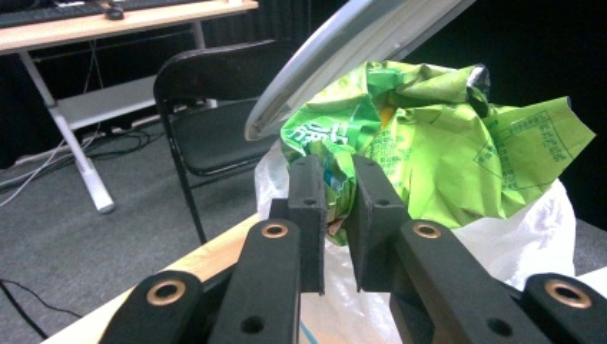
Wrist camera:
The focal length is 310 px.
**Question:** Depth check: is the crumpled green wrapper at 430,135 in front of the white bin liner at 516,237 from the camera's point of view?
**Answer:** Yes

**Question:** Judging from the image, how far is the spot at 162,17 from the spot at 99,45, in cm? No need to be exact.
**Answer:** About 58 cm

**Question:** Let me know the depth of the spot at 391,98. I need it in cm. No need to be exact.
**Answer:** About 14 cm

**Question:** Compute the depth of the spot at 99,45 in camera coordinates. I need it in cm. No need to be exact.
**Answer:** About 147 cm

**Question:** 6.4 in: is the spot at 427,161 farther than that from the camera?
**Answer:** No

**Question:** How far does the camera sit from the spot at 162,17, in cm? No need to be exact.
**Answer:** About 112 cm

